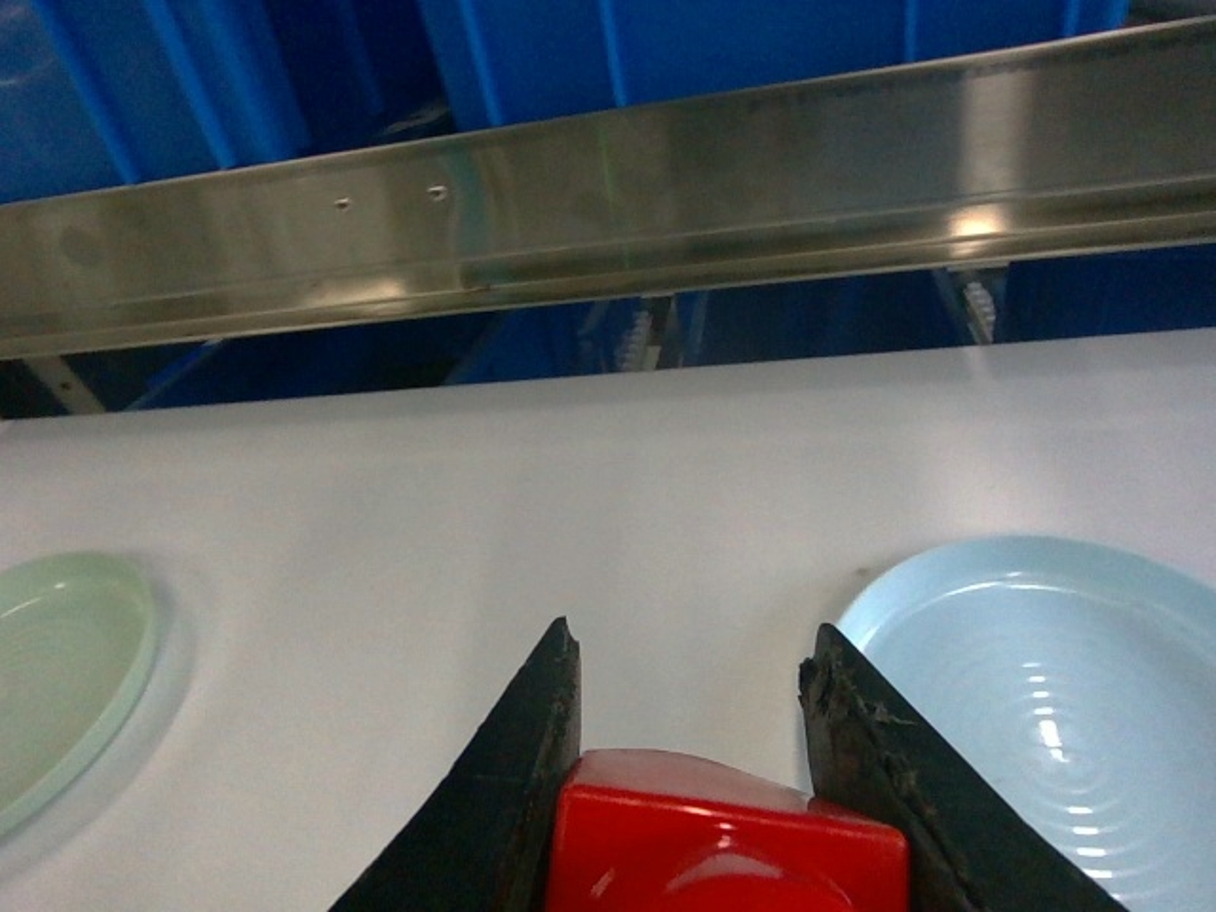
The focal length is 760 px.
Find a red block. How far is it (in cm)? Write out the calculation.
Position in the image: (660, 831)
Edges: (555, 831), (897, 831)
Size in the image = 897 - 555 = 342 px
True size ~ 3.2 cm
Depth = focal length * true size / size in the image = 760 * 3.2 / 342 = 7.1 cm
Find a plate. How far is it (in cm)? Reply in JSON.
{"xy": [1057, 656], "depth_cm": 31.3}
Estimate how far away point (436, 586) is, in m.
0.41
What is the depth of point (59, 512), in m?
0.53
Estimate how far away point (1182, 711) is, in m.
0.29
